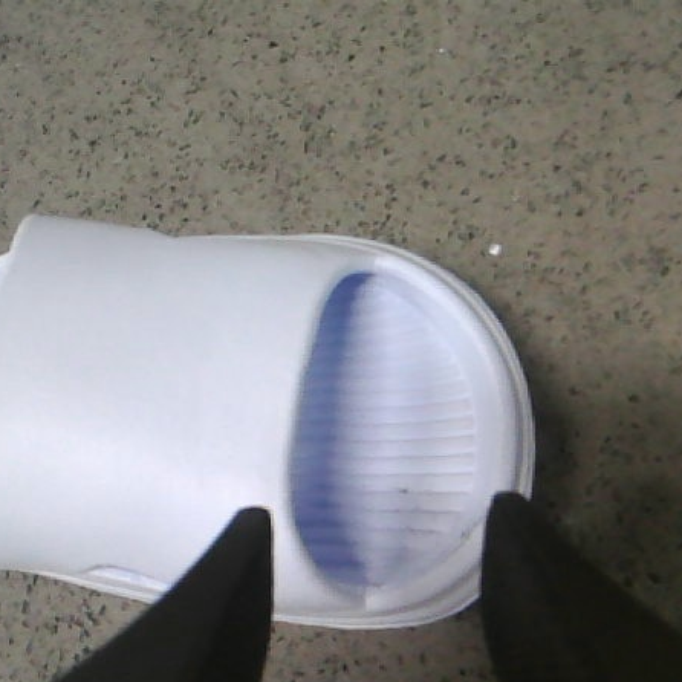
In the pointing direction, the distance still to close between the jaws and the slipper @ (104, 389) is 55 millimeters.
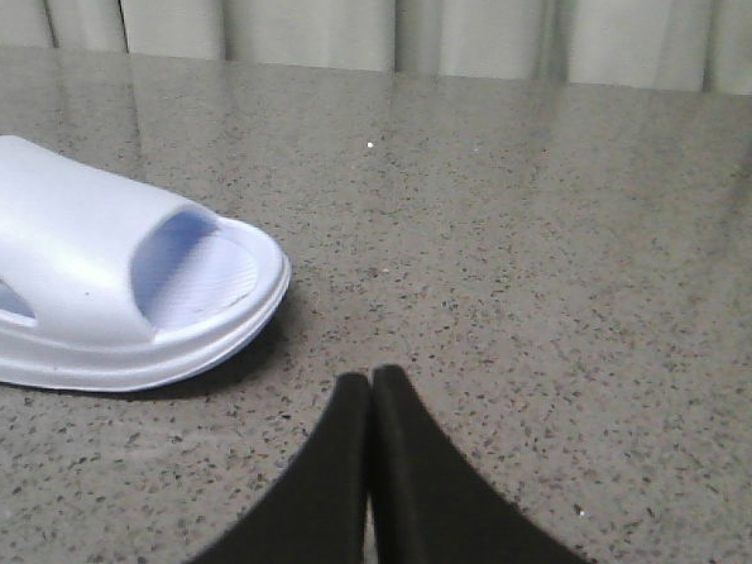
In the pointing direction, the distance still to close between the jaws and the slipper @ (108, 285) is 86 millimeters.
